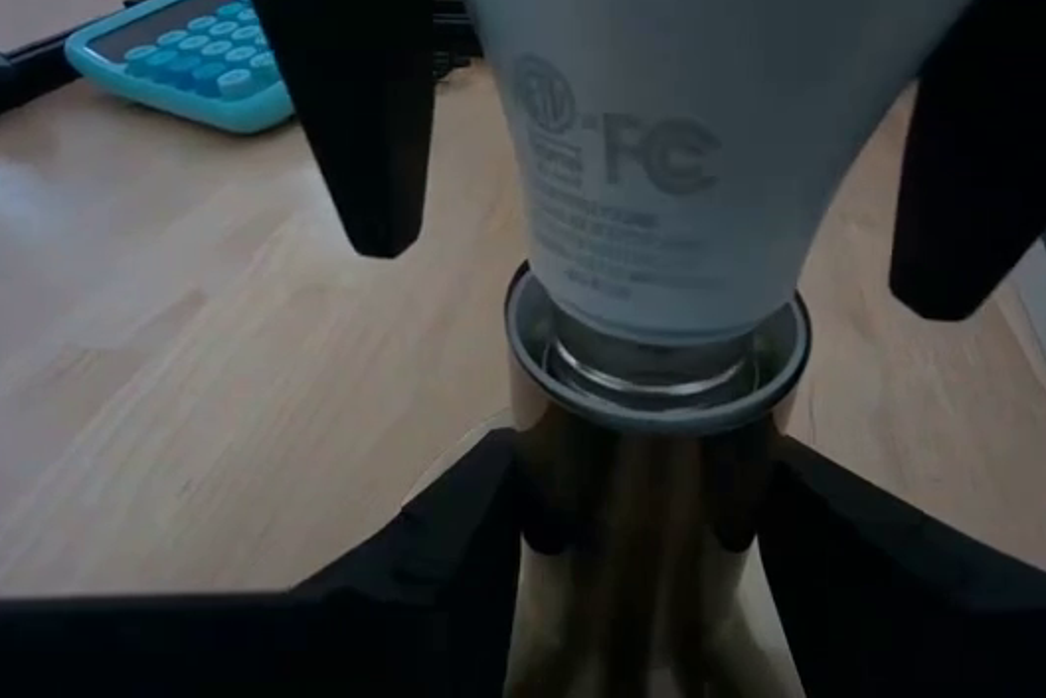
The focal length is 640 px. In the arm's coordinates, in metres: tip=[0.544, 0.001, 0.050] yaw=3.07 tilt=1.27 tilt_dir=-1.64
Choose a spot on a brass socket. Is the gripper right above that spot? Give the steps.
Brass socket: pixel (649, 489)
Where the gripper would land: (624, 617)
Offset right in the picture ≈ -0.001 m
Offset up in the picture ≈ -0.023 m (measured in the arm's xy plane; from this camera angle, the point appears above the landing spot)
Picture right, in the arm's axes = (cos(yaw), sin(yaw)) = (cos(3.07), sin(3.07)) = (-0.997, 0.072)
Picture up, in the arm's axes = (-sin(yaw), cos(yaw)) = (-0.072, -0.997)
Move = offset right × picture right + offset up × picture up = -0.001 × (-0.997, 0.072) + (-0.023) × (-0.072, -0.997) = (0.003, 0.023) m
Goal = tip + move = (0.544, 0.001) + (0.003, 0.023) = (0.547, 0.024) m
Length of the move = √(0.003² + 0.023²) = 0.023 m
Lined up (within 0.02 m)? 0.023 ≥ 0.02, so no
